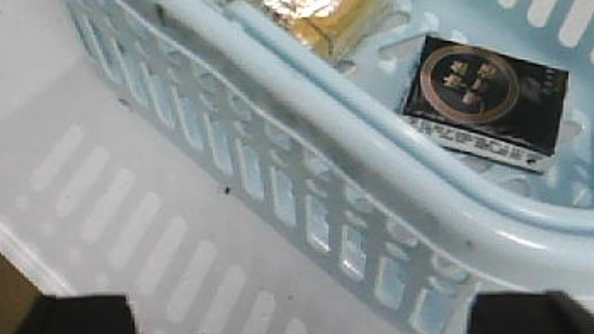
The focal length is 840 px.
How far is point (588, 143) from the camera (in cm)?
42.6
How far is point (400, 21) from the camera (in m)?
0.467
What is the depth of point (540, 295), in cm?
10.7
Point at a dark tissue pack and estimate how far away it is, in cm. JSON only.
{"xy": [485, 103], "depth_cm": 40.5}
